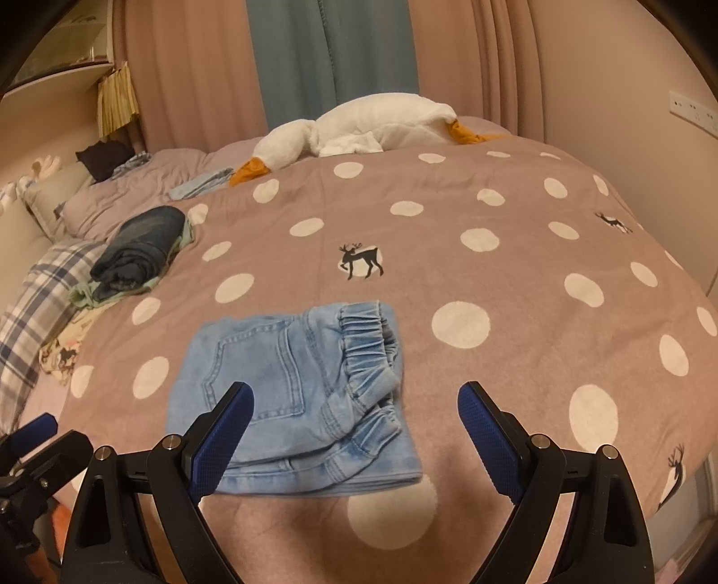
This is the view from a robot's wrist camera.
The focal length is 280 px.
**Question:** Determine whether the spot at <418, 392> is positioned at a distance of less than 10cm from the camera.
a) Yes
b) No
**Answer:** b

**Question:** Which is farther out, the spot at <413, 180> or the spot at <568, 416>?
a) the spot at <413, 180>
b) the spot at <568, 416>
**Answer:** a

**Question:** Distance, the spot at <475, 229> to the spot at <568, 416>?
a) 18.2cm
b) 33.6cm
**Answer:** b

